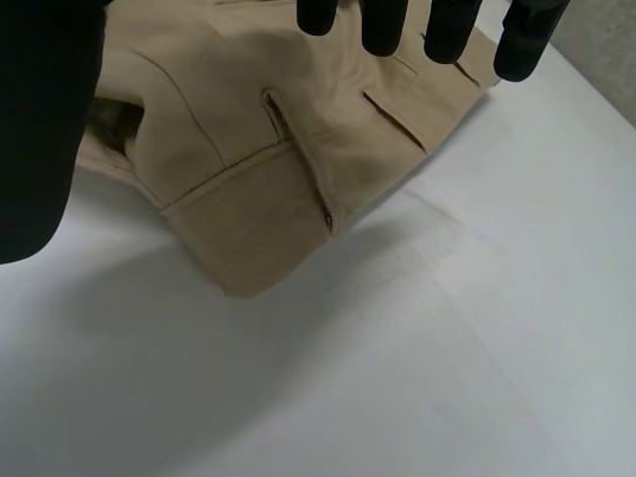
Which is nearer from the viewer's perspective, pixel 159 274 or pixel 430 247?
pixel 159 274

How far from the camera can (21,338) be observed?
131mm

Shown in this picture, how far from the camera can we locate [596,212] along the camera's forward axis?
38.7 centimetres

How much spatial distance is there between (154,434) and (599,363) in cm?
24.4

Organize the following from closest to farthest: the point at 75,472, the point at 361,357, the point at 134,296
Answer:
the point at 75,472 < the point at 134,296 < the point at 361,357

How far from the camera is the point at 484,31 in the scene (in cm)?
53.7

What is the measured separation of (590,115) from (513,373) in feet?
1.461

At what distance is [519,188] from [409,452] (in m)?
0.233

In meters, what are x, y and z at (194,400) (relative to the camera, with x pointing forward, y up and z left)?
(0.145, -0.050, 0.039)

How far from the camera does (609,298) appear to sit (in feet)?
1.035

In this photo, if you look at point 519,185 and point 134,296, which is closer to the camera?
point 134,296

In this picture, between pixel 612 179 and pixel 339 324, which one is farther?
pixel 612 179

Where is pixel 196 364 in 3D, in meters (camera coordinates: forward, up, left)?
(0.152, -0.041, 0.040)

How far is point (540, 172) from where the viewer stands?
37.8 cm

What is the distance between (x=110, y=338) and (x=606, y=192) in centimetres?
43.4

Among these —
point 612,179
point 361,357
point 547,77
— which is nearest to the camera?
point 361,357

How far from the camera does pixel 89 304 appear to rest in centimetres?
14.5

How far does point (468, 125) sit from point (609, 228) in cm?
14.2

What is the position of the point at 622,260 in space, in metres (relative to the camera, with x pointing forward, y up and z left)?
(0.359, -0.016, -0.228)

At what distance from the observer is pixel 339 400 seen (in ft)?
0.560

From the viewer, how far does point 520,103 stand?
451 millimetres

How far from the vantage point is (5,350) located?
128mm
